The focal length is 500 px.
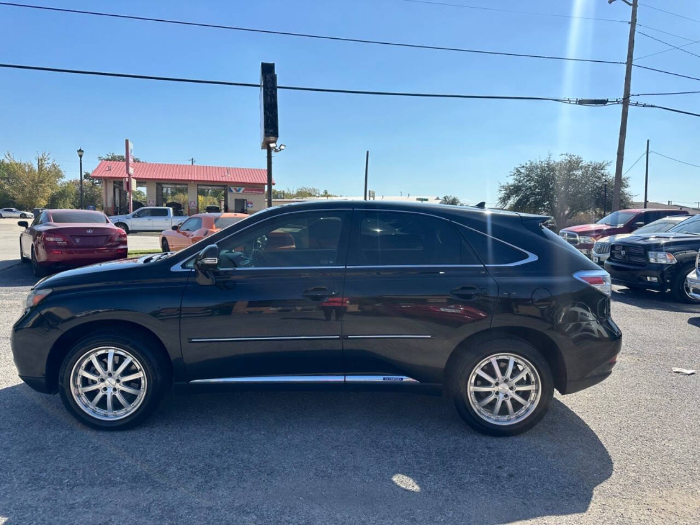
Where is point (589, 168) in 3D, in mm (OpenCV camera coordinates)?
(17914, -7063, 37625)

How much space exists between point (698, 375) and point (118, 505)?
5.62 metres

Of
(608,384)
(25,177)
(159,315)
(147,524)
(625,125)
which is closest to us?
(147,524)

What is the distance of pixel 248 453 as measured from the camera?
3.54 m

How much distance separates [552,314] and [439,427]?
1254 mm

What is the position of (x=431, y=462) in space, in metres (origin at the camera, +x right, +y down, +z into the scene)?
(0.56, 1.38, 3.45)

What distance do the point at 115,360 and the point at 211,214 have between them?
9.96m

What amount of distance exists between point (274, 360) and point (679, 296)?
903cm

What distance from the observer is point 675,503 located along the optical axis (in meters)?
3.02

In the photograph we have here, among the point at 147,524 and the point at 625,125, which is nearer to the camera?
the point at 147,524

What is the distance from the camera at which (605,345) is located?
3896 millimetres

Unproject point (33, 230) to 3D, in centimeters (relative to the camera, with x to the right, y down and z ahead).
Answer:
(-716, -72, 1136)

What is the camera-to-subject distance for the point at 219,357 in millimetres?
3807

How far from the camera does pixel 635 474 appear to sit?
3354 millimetres

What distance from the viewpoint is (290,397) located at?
458 cm

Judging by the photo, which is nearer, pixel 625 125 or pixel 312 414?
pixel 312 414

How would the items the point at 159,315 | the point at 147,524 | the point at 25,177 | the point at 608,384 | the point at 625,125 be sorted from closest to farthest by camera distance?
the point at 147,524, the point at 159,315, the point at 608,384, the point at 625,125, the point at 25,177

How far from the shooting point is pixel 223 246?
3.92 m

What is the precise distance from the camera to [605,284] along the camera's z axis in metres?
3.95

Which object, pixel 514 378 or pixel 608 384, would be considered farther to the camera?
pixel 608 384

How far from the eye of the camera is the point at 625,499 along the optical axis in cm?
307

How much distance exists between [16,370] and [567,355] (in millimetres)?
5204

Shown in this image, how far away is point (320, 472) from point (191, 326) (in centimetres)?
141
